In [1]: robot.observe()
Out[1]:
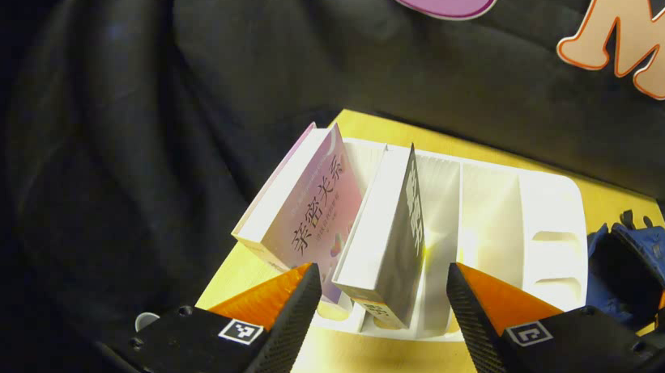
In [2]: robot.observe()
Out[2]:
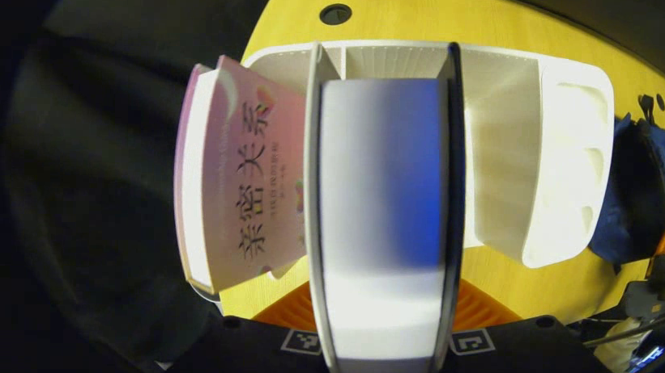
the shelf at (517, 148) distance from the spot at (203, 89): 0.271 metres
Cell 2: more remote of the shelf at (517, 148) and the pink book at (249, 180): the shelf
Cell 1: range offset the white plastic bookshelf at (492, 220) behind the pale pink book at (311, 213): 0.104 metres
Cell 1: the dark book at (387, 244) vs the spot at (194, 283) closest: the dark book at (387, 244)
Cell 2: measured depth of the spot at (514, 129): 0.206 metres
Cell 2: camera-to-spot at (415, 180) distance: 0.076 metres
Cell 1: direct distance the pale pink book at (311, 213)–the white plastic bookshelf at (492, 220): 0.276 metres
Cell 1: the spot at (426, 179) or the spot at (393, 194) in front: the spot at (393, 194)
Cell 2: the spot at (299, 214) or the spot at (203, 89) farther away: the spot at (299, 214)
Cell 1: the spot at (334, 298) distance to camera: 0.272 metres
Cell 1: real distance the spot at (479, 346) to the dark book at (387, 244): 0.104 metres
